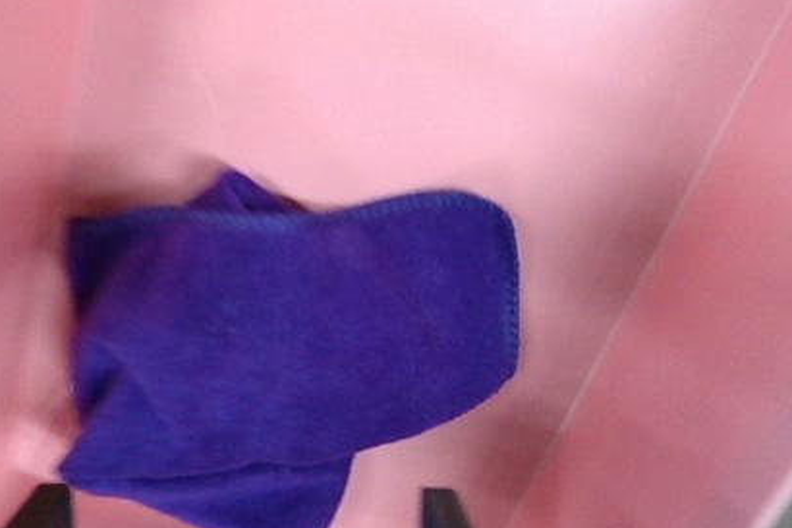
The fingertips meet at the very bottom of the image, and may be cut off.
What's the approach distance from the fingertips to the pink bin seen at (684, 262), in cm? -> 10.2
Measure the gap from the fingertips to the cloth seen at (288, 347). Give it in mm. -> 104
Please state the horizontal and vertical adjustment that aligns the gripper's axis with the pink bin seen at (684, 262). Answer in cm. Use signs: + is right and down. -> 14.6, -4.2
